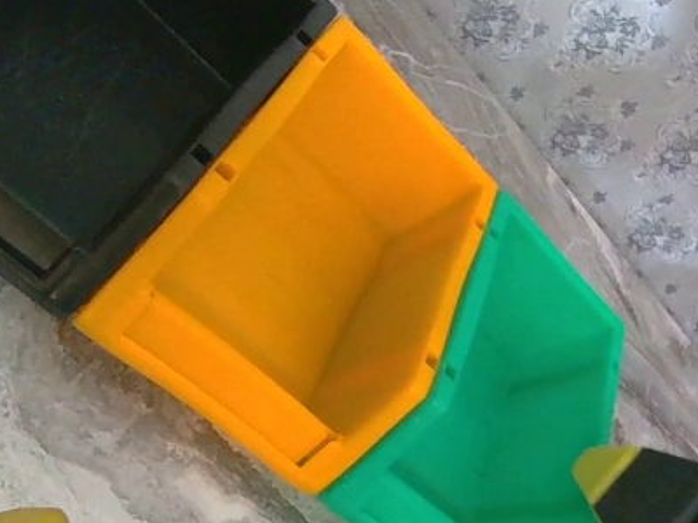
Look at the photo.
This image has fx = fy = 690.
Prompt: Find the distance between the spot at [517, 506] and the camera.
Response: The camera is 35.0cm from the spot at [517, 506].

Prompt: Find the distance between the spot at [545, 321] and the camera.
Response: The camera is 40.1cm from the spot at [545, 321].

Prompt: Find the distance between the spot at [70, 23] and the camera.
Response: The camera is 32.9cm from the spot at [70, 23].

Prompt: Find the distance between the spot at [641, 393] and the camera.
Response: The camera is 53.6cm from the spot at [641, 393].

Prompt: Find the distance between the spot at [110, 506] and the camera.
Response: The camera is 26.5cm from the spot at [110, 506].

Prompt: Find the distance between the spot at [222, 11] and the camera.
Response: The camera is 34.5cm from the spot at [222, 11].

